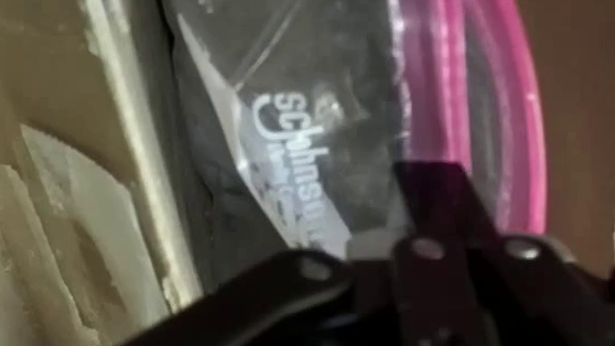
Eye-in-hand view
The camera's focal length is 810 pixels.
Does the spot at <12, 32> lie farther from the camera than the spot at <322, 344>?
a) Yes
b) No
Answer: a
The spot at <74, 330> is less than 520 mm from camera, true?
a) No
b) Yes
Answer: b
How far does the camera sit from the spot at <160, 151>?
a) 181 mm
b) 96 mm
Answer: a
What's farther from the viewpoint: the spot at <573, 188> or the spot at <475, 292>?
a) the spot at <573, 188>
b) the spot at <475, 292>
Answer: a
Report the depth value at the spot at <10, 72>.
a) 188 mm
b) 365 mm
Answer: a
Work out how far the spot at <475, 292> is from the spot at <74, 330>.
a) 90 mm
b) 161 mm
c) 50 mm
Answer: b
